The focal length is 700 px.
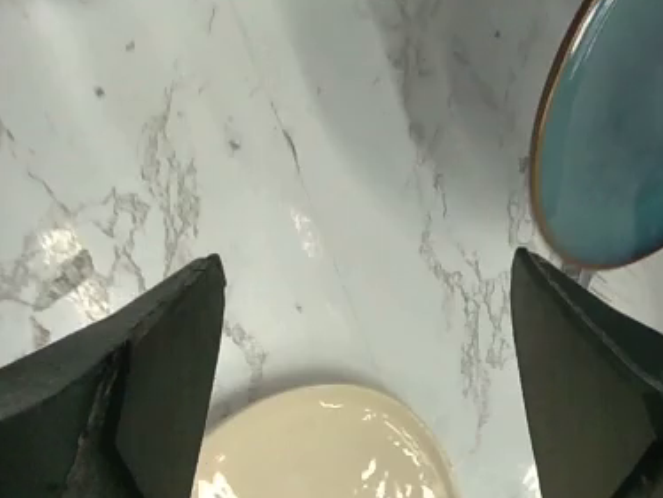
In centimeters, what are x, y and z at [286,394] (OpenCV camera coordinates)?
(-1.9, 6.2, 31.0)

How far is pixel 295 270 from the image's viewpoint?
32.4cm

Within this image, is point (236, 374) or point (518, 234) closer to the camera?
point (236, 374)

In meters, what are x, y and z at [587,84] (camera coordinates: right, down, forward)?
(0.106, -0.068, 0.276)

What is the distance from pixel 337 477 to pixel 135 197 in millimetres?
162

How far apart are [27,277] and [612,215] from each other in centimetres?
26.3

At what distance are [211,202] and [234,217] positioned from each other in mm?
13

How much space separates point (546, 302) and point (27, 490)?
81 mm

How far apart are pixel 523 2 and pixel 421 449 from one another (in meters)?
0.28

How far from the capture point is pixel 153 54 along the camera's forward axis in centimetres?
27.7

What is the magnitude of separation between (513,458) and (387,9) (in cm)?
27.5

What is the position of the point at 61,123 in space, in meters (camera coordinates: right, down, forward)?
(-0.099, -0.046, 0.257)

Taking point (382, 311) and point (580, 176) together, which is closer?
point (580, 176)

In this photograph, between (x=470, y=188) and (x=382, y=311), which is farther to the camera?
(x=470, y=188)

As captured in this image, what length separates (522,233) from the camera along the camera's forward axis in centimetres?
43.0

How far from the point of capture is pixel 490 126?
0.41 meters

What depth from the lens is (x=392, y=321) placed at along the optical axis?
14.26 inches

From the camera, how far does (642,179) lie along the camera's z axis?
34.3 centimetres

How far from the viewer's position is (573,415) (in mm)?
102

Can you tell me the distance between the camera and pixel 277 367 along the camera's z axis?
0.32 meters

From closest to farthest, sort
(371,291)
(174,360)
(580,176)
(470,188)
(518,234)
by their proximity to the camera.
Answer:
(174,360) < (580,176) < (371,291) < (470,188) < (518,234)

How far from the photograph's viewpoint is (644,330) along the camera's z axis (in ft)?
0.32

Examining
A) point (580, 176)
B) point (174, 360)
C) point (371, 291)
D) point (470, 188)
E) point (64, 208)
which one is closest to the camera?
point (174, 360)
